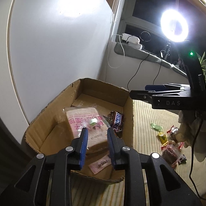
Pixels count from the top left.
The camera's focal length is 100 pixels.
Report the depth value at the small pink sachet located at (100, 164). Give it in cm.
15.8 centimeters
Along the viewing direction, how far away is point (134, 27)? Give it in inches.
39.1 inches
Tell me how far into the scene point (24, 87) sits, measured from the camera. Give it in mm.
103 millimeters
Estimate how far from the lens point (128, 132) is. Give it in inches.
7.4 inches
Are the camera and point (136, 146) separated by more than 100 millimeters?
yep
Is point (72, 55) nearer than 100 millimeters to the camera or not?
nope
